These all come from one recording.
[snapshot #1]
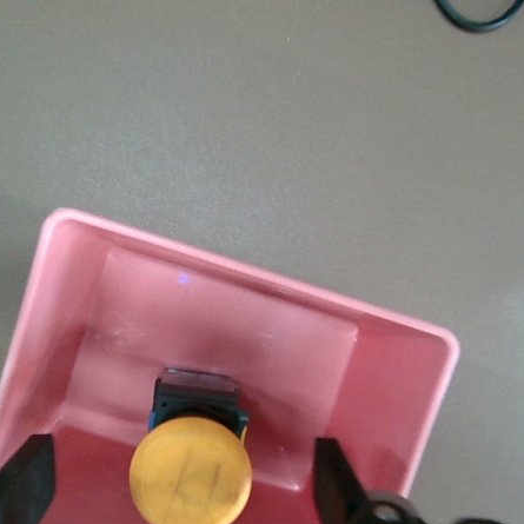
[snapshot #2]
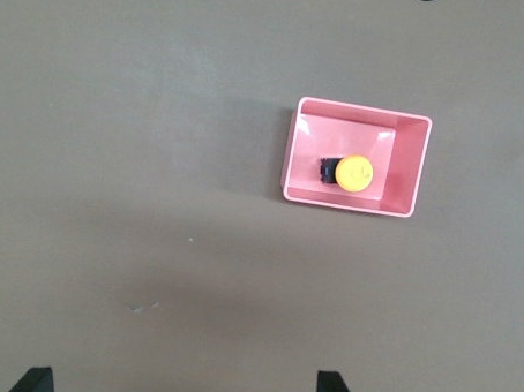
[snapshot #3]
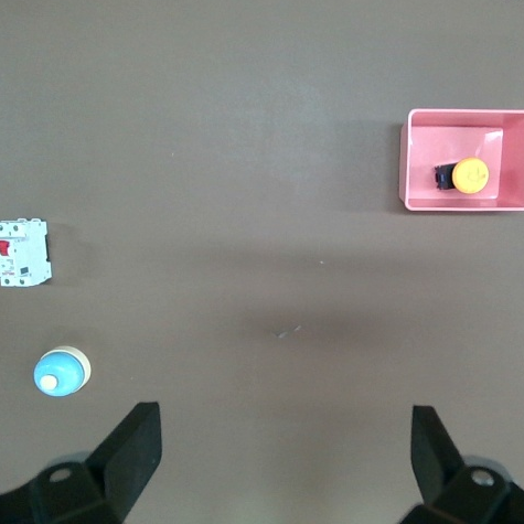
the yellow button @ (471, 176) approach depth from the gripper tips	0.31 meters
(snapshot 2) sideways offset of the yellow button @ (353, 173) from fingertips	0.15 meters right
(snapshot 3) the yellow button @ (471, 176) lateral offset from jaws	0.18 meters right
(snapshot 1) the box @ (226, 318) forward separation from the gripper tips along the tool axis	0.07 meters
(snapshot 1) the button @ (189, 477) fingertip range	0.02 meters
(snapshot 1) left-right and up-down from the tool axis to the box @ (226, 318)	0.02 meters right / 0.04 meters up
